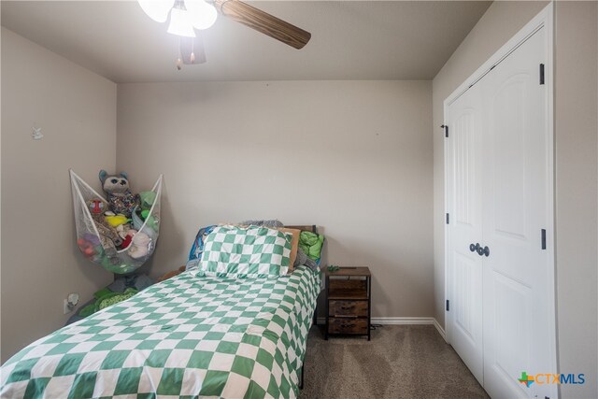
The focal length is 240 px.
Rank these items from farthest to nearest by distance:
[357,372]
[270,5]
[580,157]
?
[357,372], [270,5], [580,157]

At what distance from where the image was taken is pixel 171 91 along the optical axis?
2723 mm

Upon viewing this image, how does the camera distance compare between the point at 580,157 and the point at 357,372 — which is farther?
the point at 357,372

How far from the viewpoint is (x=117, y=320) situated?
124 cm

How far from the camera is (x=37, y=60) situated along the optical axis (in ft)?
6.57

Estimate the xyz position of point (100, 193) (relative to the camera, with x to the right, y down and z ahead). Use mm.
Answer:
(-2095, -59, 2555)

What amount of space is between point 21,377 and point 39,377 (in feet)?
0.22

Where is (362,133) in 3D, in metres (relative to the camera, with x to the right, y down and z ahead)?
(0.69, -0.72, 2.63)

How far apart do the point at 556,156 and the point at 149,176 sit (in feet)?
10.8

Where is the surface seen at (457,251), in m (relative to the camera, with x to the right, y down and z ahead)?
(1.37, 0.45, 2.10)

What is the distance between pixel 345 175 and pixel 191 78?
1.97 meters

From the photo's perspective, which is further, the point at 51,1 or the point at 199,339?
the point at 51,1

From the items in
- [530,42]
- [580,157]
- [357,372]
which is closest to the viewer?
[580,157]

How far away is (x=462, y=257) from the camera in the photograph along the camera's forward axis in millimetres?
2004

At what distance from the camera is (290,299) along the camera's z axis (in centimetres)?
155

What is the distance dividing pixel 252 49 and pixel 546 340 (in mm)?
2697

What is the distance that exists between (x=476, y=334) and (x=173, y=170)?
3.17 m

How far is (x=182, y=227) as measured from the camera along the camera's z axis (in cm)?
271

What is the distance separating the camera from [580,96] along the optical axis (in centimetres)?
103

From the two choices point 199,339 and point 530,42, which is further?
point 530,42

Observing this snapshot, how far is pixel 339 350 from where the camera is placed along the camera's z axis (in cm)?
212

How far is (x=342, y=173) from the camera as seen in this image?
2.63m

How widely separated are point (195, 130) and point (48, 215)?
4.90 feet
